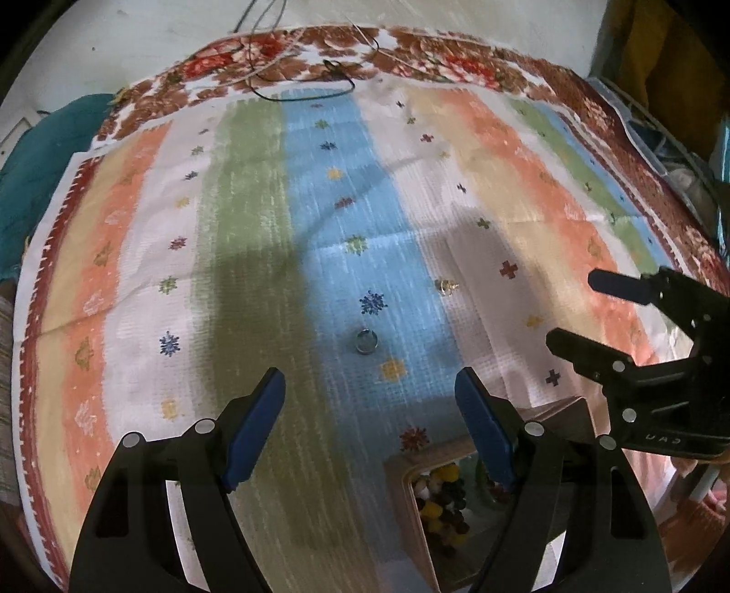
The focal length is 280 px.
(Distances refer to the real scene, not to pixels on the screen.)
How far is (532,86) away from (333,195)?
2.513 feet

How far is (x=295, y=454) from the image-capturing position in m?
0.174

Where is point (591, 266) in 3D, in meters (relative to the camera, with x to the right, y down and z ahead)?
(0.292, -0.046, 0.283)

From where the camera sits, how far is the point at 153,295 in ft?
0.700

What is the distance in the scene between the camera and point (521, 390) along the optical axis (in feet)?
0.689

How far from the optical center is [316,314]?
0.227 meters

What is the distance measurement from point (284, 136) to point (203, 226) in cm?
17.7

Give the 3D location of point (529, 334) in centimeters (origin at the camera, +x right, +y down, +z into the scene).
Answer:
(14.9, 3.1, 23.1)

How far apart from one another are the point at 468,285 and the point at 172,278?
284 mm

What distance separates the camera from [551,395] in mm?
207

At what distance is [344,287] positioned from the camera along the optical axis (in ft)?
0.787

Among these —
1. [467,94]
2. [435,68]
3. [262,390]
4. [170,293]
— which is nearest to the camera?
[262,390]

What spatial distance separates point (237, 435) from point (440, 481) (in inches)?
6.36

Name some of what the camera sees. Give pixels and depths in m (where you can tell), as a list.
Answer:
- striped cloth (255, 237): 0.254 m
- ring (365, 341)

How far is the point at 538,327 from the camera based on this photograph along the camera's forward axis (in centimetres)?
23.4

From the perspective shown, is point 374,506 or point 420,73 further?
point 420,73

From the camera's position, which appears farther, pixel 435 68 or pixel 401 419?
pixel 435 68

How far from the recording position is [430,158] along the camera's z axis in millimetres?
323
